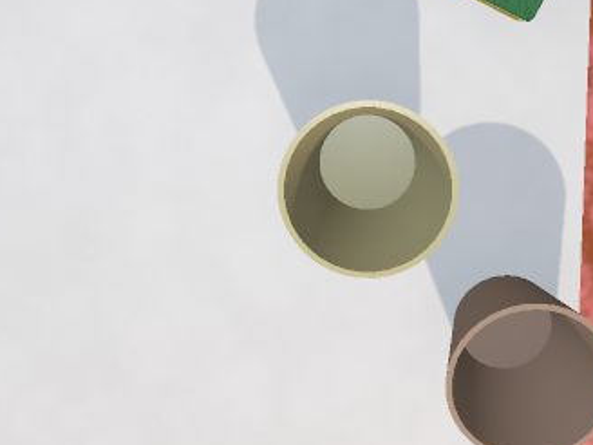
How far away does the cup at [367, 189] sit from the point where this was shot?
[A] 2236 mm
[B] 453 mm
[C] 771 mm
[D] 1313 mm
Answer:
B
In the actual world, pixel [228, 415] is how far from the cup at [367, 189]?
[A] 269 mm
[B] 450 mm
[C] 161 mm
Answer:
C
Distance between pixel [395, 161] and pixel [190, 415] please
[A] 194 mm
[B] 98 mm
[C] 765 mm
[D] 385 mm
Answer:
A
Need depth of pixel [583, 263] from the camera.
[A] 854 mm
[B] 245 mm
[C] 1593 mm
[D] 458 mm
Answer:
D
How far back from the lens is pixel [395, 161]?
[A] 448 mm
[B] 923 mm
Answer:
A
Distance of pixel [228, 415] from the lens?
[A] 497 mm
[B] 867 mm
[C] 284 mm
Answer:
A
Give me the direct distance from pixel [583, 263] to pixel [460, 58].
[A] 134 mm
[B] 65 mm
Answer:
A
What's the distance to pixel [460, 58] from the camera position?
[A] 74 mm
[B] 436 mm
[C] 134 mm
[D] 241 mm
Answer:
B
